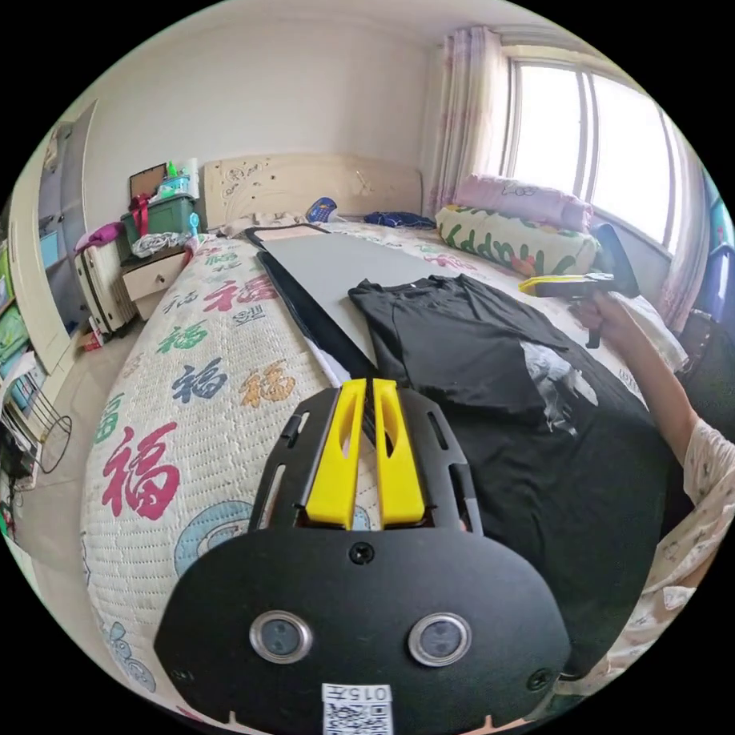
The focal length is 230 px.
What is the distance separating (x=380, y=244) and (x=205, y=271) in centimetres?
85.7

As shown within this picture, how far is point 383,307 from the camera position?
1.402ft

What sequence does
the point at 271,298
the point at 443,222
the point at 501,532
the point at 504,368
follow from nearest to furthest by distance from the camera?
1. the point at 501,532
2. the point at 504,368
3. the point at 271,298
4. the point at 443,222

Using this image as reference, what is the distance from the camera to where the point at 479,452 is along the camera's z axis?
0.231 metres

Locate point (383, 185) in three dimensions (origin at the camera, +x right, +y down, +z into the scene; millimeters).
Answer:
(184, -2106, 2106)

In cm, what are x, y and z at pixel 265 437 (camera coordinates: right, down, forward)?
(-12.1, 8.2, 24.3)

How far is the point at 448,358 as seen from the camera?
0.343m

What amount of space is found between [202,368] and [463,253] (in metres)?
1.548

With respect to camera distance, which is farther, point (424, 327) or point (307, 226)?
point (307, 226)

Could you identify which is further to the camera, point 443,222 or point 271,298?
point 443,222

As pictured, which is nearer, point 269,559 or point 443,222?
point 269,559

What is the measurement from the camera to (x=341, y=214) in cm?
209.0

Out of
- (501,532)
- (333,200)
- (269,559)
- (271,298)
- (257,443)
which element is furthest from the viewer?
(333,200)

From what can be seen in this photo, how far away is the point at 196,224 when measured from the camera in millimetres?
1207

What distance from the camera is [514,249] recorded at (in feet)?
3.455

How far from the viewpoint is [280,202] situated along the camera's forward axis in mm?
1740

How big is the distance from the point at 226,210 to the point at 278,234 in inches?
34.81

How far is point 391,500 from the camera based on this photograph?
62mm

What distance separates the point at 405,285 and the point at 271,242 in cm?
99.2

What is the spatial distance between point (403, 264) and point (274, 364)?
649mm

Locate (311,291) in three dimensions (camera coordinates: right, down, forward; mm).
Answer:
(-137, -186, 528)

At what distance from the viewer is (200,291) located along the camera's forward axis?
599 millimetres

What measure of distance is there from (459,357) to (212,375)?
40.7cm
